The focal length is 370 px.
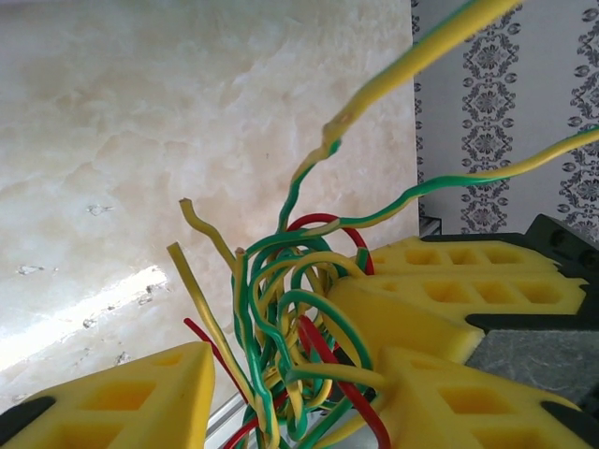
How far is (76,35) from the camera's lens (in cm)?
21.4

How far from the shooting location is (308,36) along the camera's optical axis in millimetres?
348

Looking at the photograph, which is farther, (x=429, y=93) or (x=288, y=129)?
(x=429, y=93)

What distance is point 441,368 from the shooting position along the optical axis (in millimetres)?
76

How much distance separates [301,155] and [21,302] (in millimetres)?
256

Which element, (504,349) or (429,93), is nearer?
(504,349)

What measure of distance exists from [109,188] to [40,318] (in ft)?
0.298

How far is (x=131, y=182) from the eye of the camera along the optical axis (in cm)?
25.2

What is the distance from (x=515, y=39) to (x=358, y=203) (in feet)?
0.979

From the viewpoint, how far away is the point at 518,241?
0.130 meters

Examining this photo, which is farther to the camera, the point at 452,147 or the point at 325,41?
the point at 452,147

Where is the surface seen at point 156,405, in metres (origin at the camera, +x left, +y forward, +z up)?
(0.023, 0.062, -0.030)

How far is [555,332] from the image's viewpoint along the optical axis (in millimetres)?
79

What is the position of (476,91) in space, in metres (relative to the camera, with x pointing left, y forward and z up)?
(-0.264, 0.526, 0.197)

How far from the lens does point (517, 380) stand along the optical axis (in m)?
0.084

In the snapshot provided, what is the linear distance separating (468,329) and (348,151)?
36.1 centimetres

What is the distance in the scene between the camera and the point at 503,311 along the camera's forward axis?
88mm
